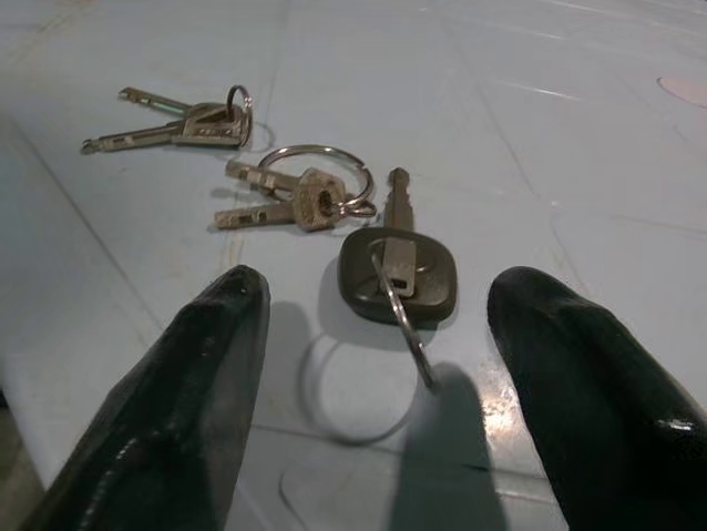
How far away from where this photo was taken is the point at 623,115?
0.250 meters

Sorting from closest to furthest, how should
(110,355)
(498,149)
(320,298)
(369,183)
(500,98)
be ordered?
(110,355) < (320,298) < (369,183) < (498,149) < (500,98)

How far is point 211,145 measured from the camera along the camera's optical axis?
16.7 cm

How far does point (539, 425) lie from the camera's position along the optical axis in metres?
0.091

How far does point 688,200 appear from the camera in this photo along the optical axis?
19.4 centimetres

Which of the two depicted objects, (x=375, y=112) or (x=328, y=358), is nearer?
(x=328, y=358)

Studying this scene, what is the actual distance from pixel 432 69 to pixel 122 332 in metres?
0.215

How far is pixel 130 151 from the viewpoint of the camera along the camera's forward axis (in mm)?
158

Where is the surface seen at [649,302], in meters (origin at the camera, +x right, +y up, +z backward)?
(0.095, -0.012, -0.144)

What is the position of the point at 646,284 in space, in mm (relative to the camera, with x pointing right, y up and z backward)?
(98, -6, -150)

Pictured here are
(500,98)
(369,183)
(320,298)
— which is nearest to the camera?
(320,298)

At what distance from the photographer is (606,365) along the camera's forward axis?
0.213 ft

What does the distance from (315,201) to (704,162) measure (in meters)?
0.205

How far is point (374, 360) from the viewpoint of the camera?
0.114 m

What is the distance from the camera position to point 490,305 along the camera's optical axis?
0.114m

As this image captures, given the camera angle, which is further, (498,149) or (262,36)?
(262,36)

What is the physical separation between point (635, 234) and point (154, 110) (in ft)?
0.633

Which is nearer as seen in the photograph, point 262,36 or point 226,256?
point 226,256

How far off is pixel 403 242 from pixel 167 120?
0.111 m

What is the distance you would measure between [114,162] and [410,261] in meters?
0.107

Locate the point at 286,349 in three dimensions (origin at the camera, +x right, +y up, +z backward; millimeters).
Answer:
(-17, -21, -112)

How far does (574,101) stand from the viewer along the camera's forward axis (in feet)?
0.827

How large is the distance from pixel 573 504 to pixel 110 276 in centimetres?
11.8
